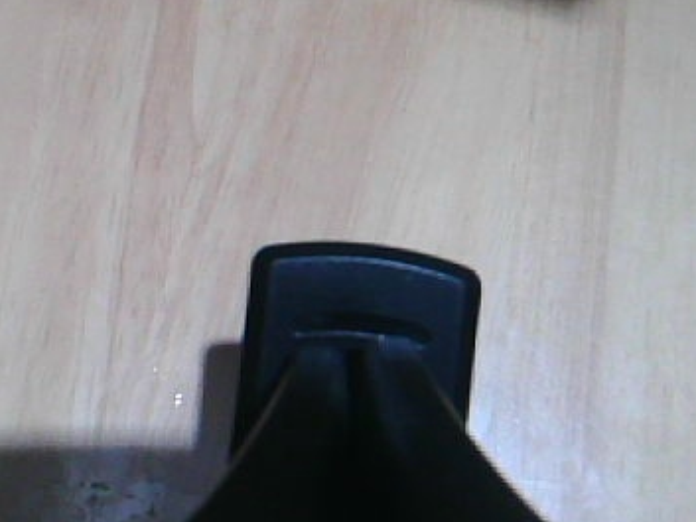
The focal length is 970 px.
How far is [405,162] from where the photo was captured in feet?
0.760

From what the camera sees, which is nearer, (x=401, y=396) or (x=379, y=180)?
(x=401, y=396)

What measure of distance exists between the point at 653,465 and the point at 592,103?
0.282ft

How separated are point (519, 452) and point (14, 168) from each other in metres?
0.131

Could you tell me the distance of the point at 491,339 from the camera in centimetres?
22.2

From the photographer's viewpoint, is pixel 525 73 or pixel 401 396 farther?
pixel 525 73

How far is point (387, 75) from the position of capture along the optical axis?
23.7cm

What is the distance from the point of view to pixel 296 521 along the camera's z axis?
8.0 cm

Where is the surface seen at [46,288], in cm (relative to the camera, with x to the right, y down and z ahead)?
(-6.7, 0.6, 22.0)

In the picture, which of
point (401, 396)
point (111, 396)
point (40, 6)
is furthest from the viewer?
point (40, 6)

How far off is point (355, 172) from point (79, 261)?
0.217 feet

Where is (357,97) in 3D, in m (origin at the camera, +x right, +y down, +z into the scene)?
(0.002, -0.040, 0.235)

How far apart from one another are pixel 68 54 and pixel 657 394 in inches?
6.25

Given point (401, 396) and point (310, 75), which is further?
point (310, 75)

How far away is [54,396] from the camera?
214 mm

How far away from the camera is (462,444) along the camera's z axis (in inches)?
3.69

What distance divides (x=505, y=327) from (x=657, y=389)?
0.036 metres

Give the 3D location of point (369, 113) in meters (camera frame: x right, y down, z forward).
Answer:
(0.005, -0.036, 0.234)

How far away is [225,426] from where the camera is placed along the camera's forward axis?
0.214m

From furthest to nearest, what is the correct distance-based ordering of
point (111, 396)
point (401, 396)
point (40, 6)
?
point (40, 6) > point (111, 396) > point (401, 396)

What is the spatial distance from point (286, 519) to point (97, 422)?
0.464 ft

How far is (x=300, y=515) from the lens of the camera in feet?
0.267

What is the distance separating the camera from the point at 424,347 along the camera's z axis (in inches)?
4.96
